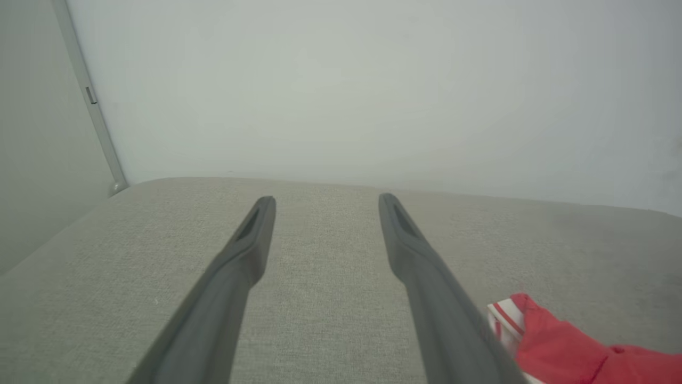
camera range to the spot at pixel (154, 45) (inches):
20
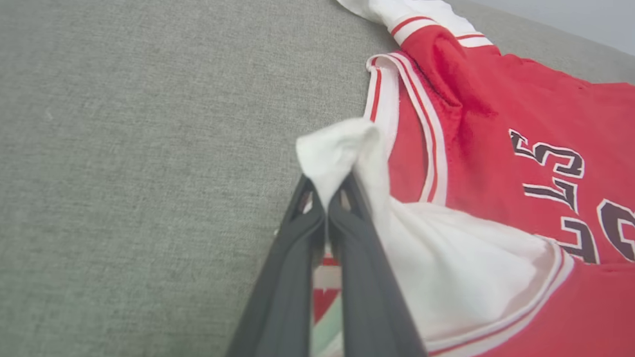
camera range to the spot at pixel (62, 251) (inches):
6
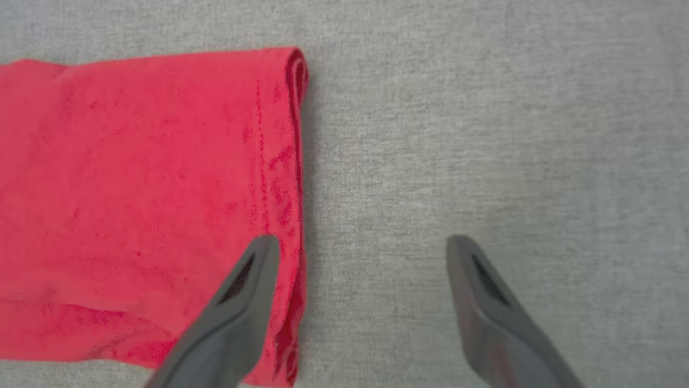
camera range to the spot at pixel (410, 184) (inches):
7
